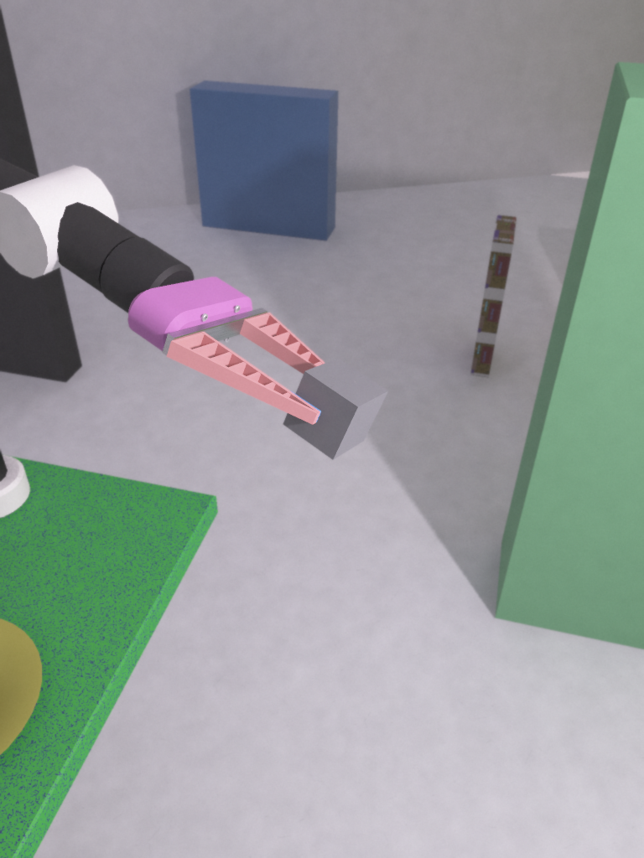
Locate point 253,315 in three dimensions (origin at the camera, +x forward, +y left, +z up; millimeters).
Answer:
(485, 46, 77)

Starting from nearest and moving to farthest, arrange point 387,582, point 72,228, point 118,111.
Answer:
1. point 72,228
2. point 387,582
3. point 118,111

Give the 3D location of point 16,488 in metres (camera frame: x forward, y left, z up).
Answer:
(0.776, 0.330, -0.065)

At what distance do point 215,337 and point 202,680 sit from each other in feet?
4.457

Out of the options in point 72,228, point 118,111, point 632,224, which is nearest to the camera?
point 72,228

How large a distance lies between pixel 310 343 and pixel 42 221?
2.365 meters

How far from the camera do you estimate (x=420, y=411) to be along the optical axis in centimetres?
247.4

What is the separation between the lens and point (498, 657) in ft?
5.581

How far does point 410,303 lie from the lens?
10.158 feet

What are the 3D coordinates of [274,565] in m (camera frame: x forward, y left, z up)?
(1.919, 0.126, -0.364)

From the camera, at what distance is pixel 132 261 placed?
45.9 centimetres

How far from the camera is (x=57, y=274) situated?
241.9cm

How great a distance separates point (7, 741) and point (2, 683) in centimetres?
6.3

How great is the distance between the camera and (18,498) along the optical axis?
30.83 inches

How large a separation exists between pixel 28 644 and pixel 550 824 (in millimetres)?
1194

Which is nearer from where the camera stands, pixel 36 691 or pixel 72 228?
pixel 72 228

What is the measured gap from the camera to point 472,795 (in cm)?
144.5

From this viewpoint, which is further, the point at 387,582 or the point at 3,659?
the point at 387,582

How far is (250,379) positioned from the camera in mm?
416

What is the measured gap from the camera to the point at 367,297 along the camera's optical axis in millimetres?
3134

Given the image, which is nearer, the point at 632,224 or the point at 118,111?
the point at 632,224

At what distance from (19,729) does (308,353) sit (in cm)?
38.4

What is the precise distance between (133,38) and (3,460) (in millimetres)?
3316
